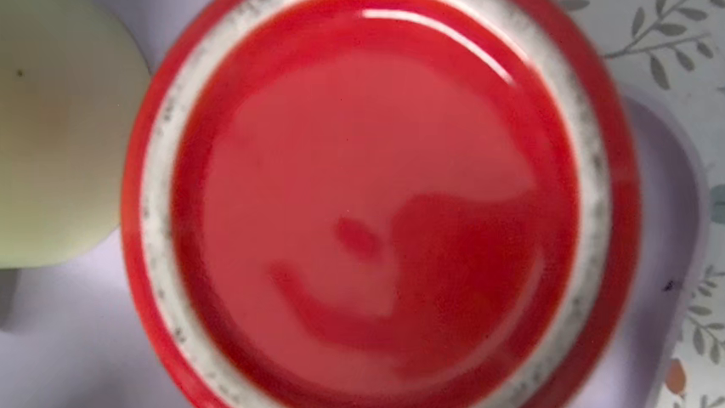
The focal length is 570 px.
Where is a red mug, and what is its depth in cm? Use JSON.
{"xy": [382, 196], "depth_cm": 8.7}
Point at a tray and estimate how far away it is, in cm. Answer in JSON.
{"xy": [59, 391], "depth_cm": 17.9}
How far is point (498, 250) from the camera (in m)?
0.085
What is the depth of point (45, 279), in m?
0.180
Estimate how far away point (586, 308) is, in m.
0.080
